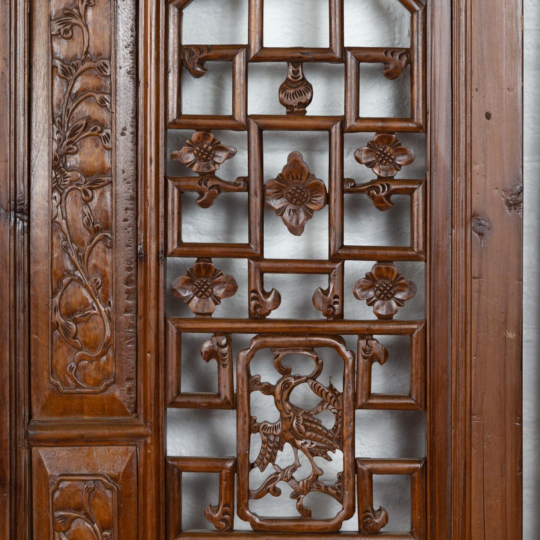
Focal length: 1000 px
[request] From this vantage point, how far off is the rectangular carved panel insert located at <83, 184>, in cm? Format: JSON
[reply] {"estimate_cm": 98.7}
[request] From this vantage point, how far off is the carved bird motif located at <297, 431>, in cm? Format: JSON
[reply] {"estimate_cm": 99.7}
[request] From this vantage point, how far off is the carved wooden screen panel located at <294, 433>, in cm? Format: JSON
[reply] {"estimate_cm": 99.6}
